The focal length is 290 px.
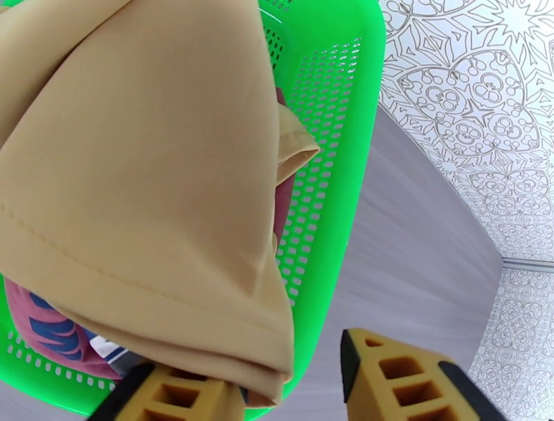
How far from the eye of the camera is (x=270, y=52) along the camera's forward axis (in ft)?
0.85

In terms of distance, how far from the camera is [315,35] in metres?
0.24

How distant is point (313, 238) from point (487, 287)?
76.8cm

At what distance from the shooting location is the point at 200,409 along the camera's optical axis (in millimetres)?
47

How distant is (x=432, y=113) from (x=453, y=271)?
334 millimetres

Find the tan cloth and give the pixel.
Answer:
(138,172)

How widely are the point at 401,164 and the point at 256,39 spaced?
0.35 m

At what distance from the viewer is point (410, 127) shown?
15.14 inches

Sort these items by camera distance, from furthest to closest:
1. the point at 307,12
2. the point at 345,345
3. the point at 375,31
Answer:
the point at 307,12
the point at 375,31
the point at 345,345

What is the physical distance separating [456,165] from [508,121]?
0.15 metres

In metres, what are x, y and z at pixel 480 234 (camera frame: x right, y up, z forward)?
(0.471, -0.072, 0.585)

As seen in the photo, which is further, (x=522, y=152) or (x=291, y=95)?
(x=522, y=152)

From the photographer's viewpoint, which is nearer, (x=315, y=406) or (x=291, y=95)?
(x=291, y=95)

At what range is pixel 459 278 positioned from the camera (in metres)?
0.52

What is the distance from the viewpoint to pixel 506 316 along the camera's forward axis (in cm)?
67.1

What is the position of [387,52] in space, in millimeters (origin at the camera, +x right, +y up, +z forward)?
(112, 169, 275)

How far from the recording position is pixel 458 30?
201 mm

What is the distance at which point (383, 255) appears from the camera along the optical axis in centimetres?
36.2

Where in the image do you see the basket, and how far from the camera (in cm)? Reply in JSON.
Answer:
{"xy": [346, 138], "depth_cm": 19.5}
